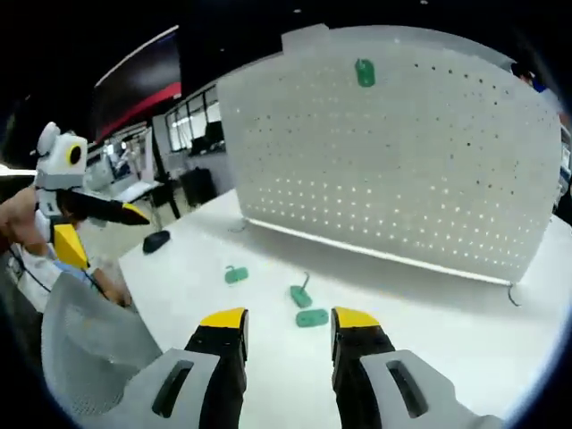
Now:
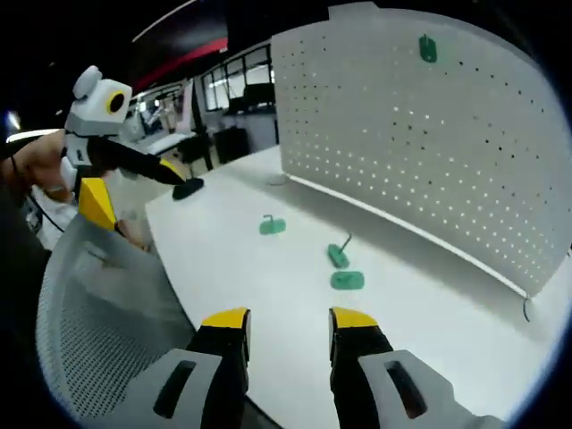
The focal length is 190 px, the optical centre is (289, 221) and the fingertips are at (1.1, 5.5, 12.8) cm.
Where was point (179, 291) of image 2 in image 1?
[160, 342]
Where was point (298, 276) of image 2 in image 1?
[264, 320]
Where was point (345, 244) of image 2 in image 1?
[305, 284]
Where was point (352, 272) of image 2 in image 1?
[315, 310]
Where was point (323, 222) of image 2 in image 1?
[284, 264]
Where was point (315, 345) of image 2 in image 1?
[284, 379]
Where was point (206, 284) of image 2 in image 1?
[182, 336]
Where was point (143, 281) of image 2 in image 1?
[126, 337]
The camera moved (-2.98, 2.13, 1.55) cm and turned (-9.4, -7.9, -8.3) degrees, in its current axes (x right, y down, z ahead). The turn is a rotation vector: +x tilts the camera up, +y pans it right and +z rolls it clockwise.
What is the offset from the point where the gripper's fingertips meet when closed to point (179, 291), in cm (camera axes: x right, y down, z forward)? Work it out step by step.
Same point in image 1: (160, 342)
Lens distortion: too large to triangulate
Depth: about 23.1 cm
Right of the camera: about -16.2 cm
Down from the camera: about 10.4 cm
Offset = (right, down, depth) - fingertips = (-16.2, 10.4, 23.1) - (1.1, 5.5, 12.8) = (-17.3, 4.9, 10.3) cm
Would the fingertips close on that exact spot? no
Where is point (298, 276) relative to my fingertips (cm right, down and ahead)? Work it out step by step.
Same point in image 1: (264, 320)
Lens distortion: too large to triangulate
Depth: about 25.2 cm
Right of the camera: about 1.3 cm
Down from the camera: about 7.6 cm
Offset = (right, down, depth) - fingertips = (1.3, 7.6, 25.2) - (1.1, 5.5, 12.8) = (0.2, 2.1, 12.4) cm
Would the fingertips close on that exact spot? no
